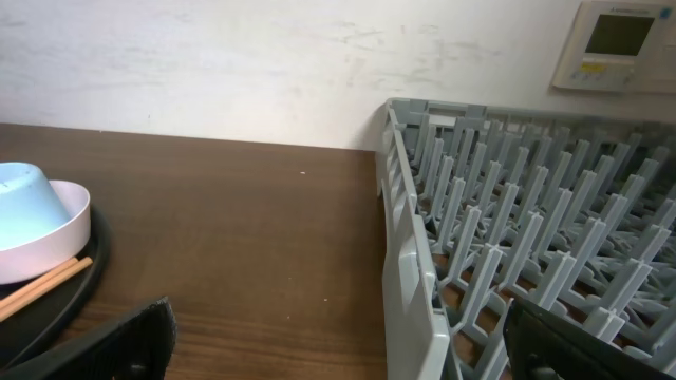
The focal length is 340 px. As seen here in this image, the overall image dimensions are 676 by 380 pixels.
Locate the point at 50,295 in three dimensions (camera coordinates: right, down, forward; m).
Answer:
(-0.253, 0.094, 0.301)

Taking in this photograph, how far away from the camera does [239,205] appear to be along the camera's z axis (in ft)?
1.474

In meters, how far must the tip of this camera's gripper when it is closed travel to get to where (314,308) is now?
0.231

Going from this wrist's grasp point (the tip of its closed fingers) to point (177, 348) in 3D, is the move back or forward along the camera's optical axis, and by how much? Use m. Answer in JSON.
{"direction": "forward", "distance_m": 0.174}

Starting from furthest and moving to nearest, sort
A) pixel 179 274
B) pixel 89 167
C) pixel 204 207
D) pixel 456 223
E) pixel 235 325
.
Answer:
pixel 89 167, pixel 204 207, pixel 456 223, pixel 179 274, pixel 235 325

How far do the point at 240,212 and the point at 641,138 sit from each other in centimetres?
61.8

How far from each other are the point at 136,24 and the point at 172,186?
0.276 metres

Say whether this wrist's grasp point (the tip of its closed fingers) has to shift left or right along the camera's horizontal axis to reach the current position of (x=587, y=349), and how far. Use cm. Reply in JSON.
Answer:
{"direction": "right", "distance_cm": 4.9}

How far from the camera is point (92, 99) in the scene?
0.597 metres

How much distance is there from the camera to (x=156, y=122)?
0.615m

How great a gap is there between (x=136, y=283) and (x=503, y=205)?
0.380 meters

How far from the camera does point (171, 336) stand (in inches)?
3.76

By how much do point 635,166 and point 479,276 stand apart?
19.82 inches

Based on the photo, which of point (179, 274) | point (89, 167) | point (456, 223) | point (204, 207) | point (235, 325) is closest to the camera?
point (235, 325)

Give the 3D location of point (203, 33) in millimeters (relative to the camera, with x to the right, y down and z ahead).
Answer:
(-209, -247, 540)

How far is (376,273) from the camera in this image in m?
0.358

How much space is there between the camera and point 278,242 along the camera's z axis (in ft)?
1.283

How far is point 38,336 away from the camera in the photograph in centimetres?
26.3

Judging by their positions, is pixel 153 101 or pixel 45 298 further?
pixel 153 101

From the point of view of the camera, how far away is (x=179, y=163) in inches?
21.12

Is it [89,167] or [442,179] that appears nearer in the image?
[442,179]

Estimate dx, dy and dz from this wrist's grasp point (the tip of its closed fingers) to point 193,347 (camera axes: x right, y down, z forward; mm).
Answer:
(-112, 92, 176)

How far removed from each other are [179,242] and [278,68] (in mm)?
327

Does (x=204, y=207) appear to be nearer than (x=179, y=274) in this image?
No

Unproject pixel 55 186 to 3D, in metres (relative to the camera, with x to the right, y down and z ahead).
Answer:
(-0.288, -0.002, 0.349)

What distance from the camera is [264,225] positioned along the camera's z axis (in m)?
0.417

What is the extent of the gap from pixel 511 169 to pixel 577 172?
9.3 cm
